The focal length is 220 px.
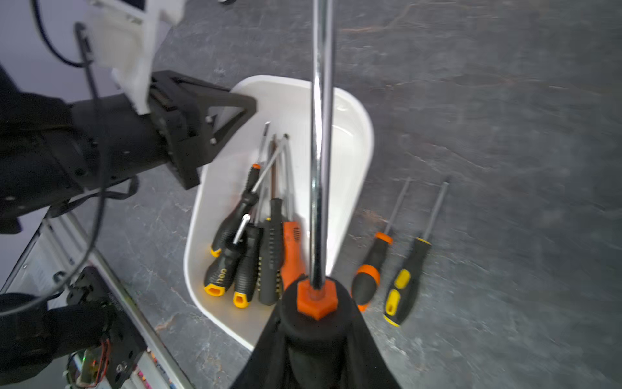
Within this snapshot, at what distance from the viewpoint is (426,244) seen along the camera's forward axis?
0.733 ft

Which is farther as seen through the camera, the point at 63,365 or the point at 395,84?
the point at 63,365

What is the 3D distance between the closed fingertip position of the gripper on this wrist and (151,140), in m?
0.159

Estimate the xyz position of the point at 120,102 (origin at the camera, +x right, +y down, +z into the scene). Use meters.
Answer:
(-0.135, -0.058, 0.154)

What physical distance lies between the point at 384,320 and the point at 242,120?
243mm

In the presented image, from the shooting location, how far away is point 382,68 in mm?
298

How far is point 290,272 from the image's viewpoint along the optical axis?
0.239 metres

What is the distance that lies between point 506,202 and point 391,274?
5.30 inches

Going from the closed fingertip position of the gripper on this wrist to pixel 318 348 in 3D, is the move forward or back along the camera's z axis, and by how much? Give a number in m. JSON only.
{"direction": "back", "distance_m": 0.036}

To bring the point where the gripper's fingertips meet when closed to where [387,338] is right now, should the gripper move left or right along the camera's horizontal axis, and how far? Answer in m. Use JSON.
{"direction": "right", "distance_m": 0.079}

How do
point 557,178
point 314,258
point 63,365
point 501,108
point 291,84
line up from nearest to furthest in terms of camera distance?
point 314,258 < point 291,84 < point 557,178 < point 501,108 < point 63,365

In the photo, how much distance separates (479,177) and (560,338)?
14.5 centimetres

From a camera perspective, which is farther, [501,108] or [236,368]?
[236,368]

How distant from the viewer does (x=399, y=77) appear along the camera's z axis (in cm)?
28.7

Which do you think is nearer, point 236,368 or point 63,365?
point 236,368

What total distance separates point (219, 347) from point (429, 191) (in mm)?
319

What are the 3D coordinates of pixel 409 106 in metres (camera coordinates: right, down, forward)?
(0.124, -0.099, 0.275)

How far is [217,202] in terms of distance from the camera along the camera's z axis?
24.9cm

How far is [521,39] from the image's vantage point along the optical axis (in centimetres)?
25.1

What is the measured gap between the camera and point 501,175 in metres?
0.228

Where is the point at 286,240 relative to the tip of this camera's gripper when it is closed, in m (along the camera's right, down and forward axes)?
(-0.029, 0.003, 0.155)

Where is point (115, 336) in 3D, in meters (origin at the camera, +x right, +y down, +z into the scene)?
(-0.301, 0.209, 0.334)

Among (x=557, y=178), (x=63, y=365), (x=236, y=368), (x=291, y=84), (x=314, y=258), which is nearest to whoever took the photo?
(x=314, y=258)

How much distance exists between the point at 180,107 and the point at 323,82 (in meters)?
0.139

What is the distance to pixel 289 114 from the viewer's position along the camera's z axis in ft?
0.794

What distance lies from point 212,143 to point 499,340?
31.0cm

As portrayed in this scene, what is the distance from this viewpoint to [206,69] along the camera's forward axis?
1.365 ft
